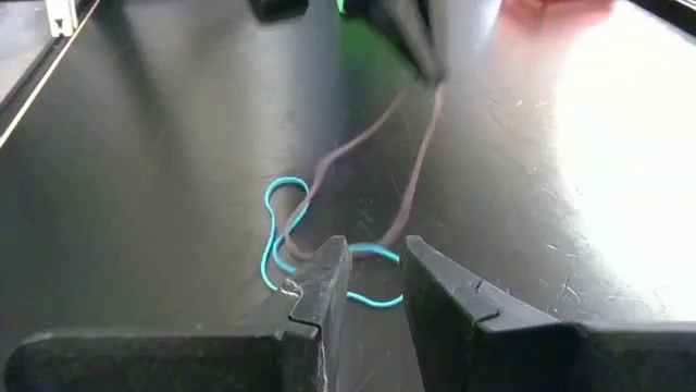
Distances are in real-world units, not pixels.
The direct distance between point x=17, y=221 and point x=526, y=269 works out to 0.312 metres.
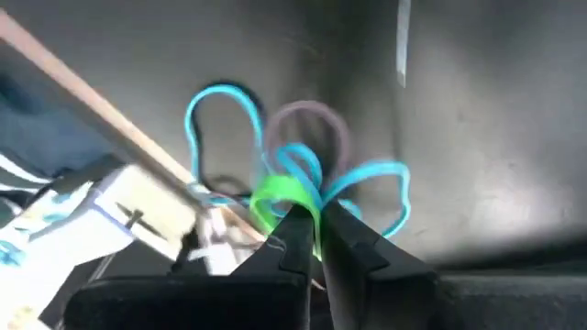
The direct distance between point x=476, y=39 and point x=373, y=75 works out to 0.032 metres.
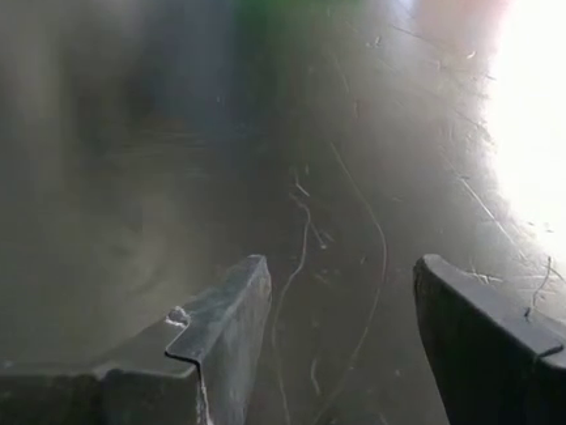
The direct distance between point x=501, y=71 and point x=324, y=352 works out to 0.243 metres.
